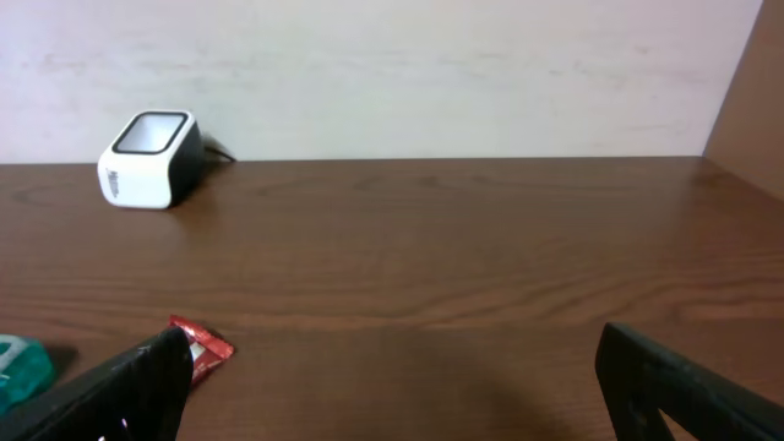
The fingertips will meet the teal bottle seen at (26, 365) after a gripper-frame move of 23.2 cm left, 11.9 cm down and 11.7 cm forward.
